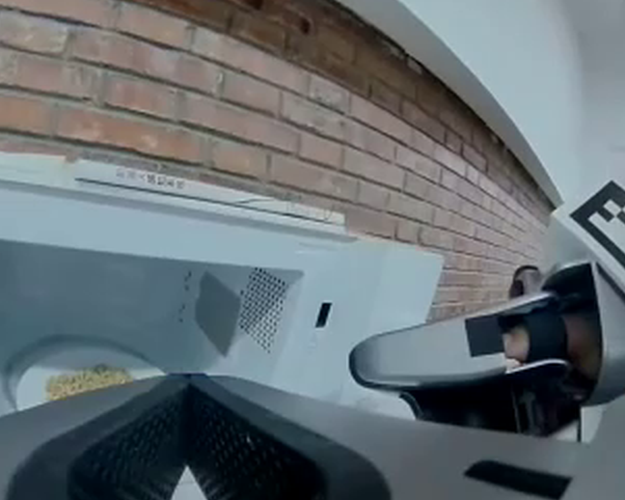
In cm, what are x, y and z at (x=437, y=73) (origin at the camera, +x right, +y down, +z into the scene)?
(35.1, -43.9, 78.9)

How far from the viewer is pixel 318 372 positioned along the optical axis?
0.934 ft

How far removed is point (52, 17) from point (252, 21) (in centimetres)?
33.2

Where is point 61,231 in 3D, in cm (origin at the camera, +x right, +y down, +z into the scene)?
(-12.7, -0.8, 12.6)

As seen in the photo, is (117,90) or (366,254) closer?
(366,254)

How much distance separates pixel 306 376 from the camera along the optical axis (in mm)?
279

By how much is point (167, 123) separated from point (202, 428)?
0.444 m

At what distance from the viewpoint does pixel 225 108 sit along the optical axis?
47.2cm

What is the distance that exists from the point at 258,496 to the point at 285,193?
0.545 m

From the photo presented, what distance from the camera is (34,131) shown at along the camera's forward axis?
28.4 cm

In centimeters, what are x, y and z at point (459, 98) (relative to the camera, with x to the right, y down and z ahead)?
(49.5, -45.7, 98.1)

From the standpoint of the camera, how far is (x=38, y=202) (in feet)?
0.375

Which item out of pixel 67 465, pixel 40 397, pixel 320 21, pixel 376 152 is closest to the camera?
pixel 67 465

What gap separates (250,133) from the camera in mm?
514

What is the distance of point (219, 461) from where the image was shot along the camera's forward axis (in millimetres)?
88

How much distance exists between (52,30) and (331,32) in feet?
1.728

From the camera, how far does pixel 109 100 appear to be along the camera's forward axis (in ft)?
1.131

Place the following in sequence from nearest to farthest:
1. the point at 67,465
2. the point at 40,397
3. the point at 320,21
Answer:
the point at 67,465 < the point at 40,397 < the point at 320,21

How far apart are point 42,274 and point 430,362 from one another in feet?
1.383

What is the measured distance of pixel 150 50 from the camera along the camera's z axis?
1.204 ft

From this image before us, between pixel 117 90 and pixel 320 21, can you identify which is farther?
pixel 320 21

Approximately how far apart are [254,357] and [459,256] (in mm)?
1076

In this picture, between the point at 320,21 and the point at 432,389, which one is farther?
the point at 320,21
